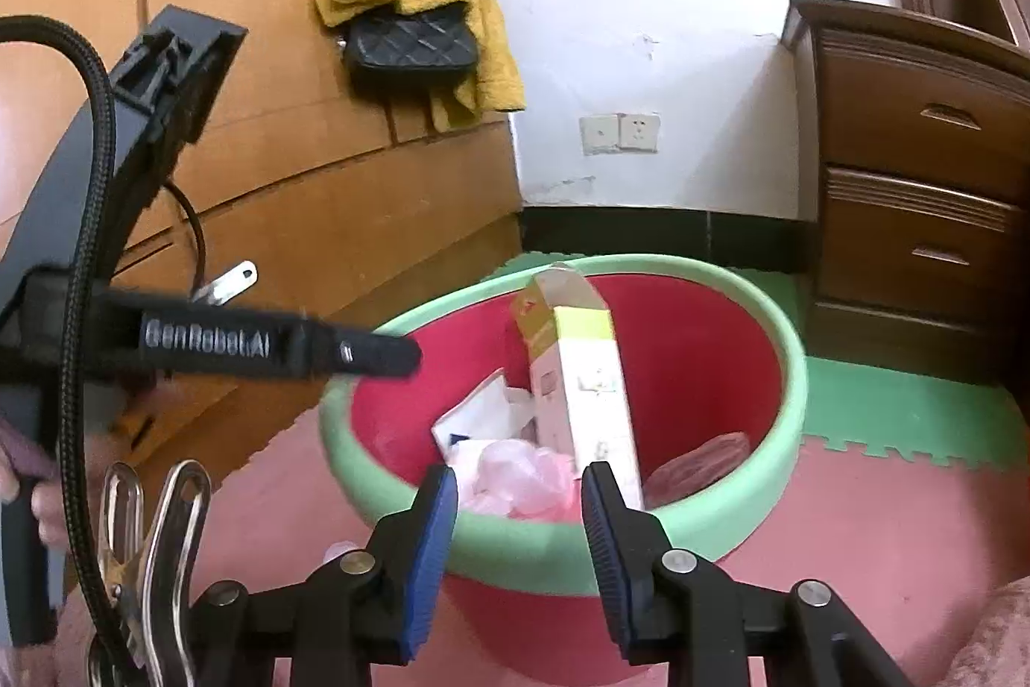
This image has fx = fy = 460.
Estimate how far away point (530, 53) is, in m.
0.90
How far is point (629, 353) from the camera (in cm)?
32.6
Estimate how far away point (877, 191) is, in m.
0.43
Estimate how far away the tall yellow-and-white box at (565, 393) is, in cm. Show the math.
Actual span ~ 6.0 cm
Opposite edges: (533, 400), (625, 382)
Apparent span = sqrt((625 - 533)**2 + (400 - 382)**2) = 94 px
Depth = focal length * actual span / apparent span = 460 * 6.0 / 94 = 29.4 cm
